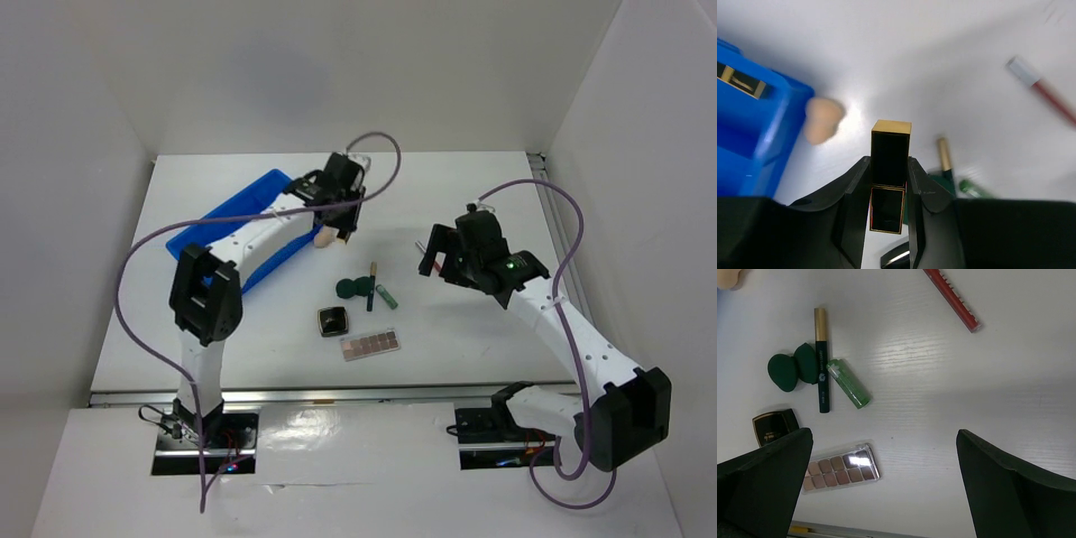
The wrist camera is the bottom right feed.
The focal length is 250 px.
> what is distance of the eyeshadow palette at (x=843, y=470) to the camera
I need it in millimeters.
It's about 343 mm away.
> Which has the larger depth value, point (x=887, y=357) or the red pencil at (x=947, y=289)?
Point (x=887, y=357) lies farther out.
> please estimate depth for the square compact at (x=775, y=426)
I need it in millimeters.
349 mm from the camera.
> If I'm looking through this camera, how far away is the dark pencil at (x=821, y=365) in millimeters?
Around 315 mm.
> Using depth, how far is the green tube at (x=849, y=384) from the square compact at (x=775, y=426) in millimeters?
It comes to 133 mm.
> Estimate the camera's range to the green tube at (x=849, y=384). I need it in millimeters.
Roughly 303 mm from the viewpoint.
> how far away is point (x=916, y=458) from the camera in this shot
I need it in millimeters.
I'd estimate 310 mm.
